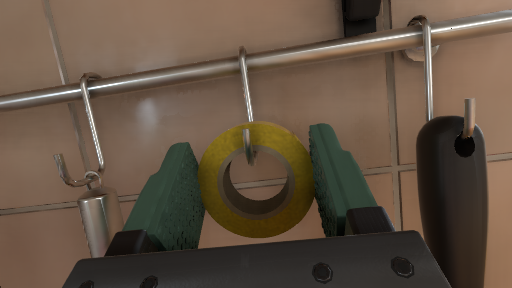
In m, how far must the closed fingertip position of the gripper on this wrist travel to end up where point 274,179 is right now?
0.069

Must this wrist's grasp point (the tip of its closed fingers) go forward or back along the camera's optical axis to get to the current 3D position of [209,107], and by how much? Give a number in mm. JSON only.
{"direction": "forward", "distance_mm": 59}

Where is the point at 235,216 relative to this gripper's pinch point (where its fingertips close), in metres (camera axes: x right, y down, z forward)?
(-0.010, 0.030, -0.001)

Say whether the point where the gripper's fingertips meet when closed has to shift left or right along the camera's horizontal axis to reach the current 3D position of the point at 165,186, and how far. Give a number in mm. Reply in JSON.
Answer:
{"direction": "left", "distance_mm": 36}

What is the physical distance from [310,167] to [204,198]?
0.058m

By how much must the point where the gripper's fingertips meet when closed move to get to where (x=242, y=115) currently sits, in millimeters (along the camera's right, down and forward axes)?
(-9, -31, 57)

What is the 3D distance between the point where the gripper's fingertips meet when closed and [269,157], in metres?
0.062

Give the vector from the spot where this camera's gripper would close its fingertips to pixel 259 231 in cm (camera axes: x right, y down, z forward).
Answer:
(0.3, 3.8, -0.1)

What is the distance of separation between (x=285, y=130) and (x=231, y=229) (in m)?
0.061

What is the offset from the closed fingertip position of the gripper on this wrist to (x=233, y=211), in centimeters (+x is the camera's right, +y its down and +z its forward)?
(-1.1, 2.7, -0.2)

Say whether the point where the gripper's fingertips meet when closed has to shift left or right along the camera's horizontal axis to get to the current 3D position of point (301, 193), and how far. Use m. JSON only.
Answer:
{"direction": "right", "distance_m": 0.025}

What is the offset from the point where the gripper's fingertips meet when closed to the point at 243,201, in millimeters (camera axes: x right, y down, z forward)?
(-6, 24, 10)

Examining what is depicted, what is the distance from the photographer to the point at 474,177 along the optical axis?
113mm

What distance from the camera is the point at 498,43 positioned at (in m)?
0.166

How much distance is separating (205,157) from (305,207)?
0.191ft

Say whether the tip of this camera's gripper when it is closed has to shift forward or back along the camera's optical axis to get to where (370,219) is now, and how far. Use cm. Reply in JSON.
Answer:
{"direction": "back", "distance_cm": 6.1}

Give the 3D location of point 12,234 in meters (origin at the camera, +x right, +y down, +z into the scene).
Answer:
(-0.226, 0.084, 0.224)

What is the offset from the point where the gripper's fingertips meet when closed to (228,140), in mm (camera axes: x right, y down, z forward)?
(-13, -11, -8)

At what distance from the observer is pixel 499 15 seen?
0.420ft

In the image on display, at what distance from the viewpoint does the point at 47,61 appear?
0.638 ft
